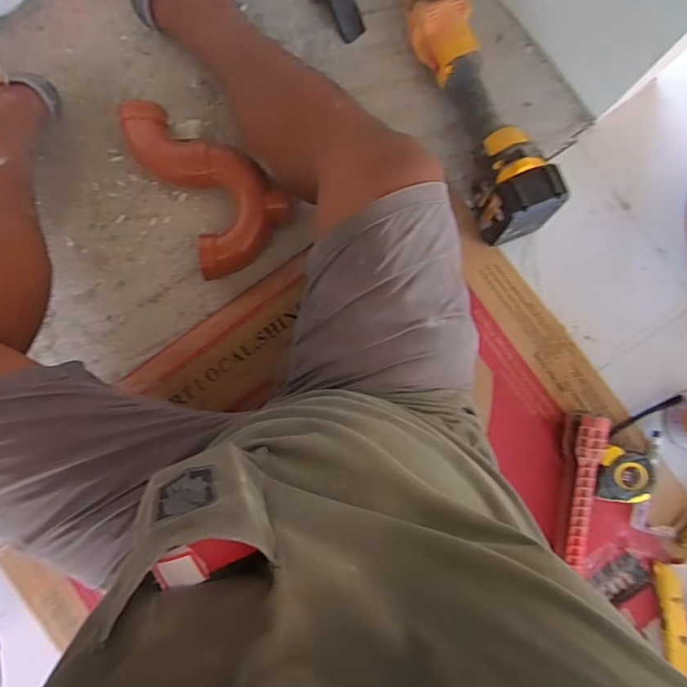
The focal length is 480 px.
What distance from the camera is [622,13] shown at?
57.2cm

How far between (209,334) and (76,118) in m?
0.370

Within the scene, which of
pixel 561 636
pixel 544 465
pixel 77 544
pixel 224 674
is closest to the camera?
pixel 224 674

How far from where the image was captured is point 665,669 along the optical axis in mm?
246

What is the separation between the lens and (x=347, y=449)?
0.329m

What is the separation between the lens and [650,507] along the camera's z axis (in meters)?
0.644

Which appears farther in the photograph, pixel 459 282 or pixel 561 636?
pixel 459 282

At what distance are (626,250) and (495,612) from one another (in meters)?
0.609

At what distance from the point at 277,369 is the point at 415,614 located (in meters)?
0.443

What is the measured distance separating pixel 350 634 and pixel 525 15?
2.603 ft

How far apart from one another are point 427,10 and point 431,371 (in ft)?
1.528

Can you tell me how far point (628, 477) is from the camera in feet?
2.055

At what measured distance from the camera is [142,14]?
0.626 metres

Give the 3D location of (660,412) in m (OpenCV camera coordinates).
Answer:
(0.429, 0.094, 0.667)

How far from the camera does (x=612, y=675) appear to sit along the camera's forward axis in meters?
0.227

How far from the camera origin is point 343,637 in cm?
22.5

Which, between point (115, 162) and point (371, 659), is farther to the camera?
point (115, 162)

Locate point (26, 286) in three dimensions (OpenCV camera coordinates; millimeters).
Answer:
(-359, -65, 522)

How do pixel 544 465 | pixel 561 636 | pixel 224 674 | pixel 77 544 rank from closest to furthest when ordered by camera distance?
pixel 224 674, pixel 561 636, pixel 77 544, pixel 544 465

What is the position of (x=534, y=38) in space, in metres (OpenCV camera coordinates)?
(0.269, -0.430, 0.687)

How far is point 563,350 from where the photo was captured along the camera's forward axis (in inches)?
26.57

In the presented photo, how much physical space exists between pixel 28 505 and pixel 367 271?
0.388 meters

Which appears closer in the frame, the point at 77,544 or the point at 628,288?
the point at 77,544
